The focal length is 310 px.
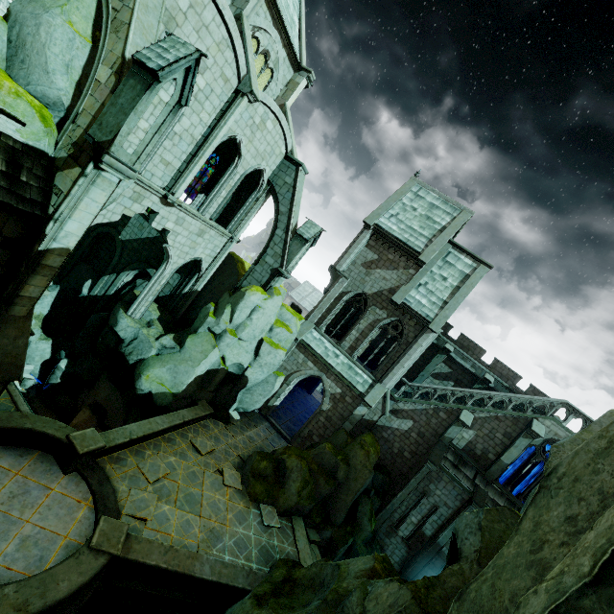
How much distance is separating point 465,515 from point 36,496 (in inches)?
490

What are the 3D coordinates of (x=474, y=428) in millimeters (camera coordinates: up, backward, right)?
(-7900, -19984, 10898)

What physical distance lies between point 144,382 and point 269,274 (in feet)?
30.0

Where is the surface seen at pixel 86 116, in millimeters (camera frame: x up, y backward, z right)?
(5050, -8141, -5838)

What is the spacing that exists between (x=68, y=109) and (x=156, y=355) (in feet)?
40.7

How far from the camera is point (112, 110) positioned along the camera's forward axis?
25.1 ft

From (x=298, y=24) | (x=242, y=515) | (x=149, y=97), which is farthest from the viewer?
(x=298, y=24)

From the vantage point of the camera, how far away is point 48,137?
8008mm

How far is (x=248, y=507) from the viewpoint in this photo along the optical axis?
14.5 meters

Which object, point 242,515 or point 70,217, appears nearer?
point 70,217

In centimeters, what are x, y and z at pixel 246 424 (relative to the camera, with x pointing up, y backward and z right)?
(-782, -2044, -406)

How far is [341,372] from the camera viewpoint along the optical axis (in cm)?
2141

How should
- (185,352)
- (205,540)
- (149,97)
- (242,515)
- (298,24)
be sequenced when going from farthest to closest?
(298,24)
(185,352)
(242,515)
(205,540)
(149,97)

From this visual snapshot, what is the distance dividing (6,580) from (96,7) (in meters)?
15.4

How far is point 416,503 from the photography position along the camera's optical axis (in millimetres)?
19812

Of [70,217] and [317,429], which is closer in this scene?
[70,217]

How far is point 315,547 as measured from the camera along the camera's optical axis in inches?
621

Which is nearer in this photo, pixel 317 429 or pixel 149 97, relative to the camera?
pixel 149 97

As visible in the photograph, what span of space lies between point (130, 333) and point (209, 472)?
9132mm

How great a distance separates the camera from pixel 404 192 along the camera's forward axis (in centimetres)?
2367

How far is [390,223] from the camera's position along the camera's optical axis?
2252 centimetres

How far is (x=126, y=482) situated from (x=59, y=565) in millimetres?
3949

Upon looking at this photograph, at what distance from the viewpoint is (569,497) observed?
445 centimetres
